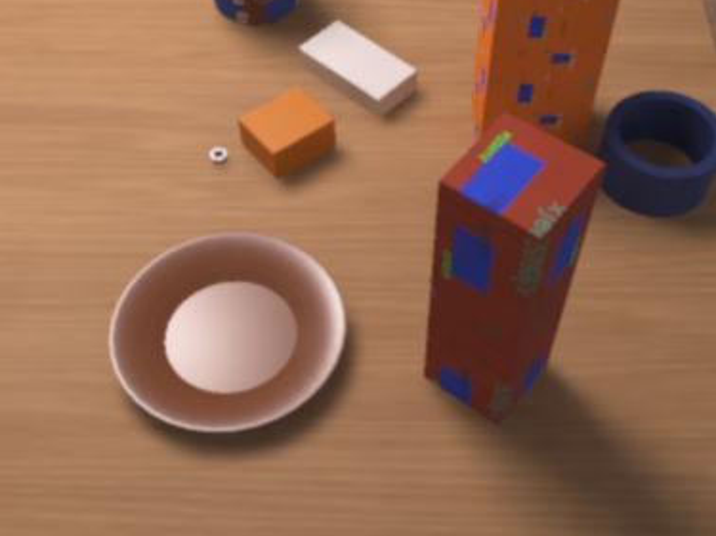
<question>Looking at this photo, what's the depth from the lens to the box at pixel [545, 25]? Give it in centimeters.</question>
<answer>69.5 cm</answer>
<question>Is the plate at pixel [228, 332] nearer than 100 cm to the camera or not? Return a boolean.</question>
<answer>True</answer>
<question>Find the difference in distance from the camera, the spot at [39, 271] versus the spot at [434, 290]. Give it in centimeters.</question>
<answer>15.6 cm</answer>
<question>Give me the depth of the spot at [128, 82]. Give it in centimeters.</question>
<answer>85.8 cm</answer>
